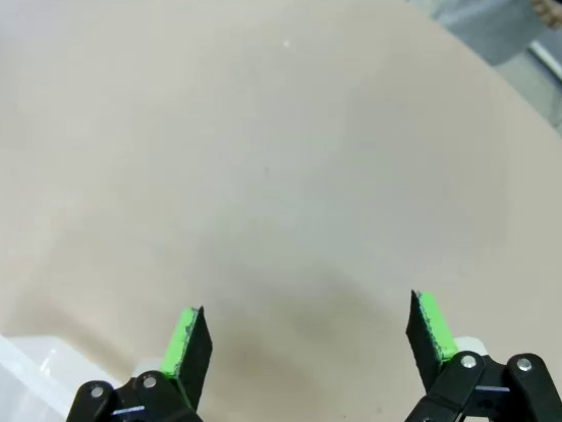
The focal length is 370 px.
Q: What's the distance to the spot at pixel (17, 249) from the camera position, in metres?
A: 0.227
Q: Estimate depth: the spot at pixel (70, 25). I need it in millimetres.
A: 253
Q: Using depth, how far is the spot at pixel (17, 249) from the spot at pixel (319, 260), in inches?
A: 8.8
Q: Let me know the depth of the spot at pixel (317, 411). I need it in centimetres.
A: 23.1
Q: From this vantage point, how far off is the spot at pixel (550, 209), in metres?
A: 0.268
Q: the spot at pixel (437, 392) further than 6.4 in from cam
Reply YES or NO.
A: NO.
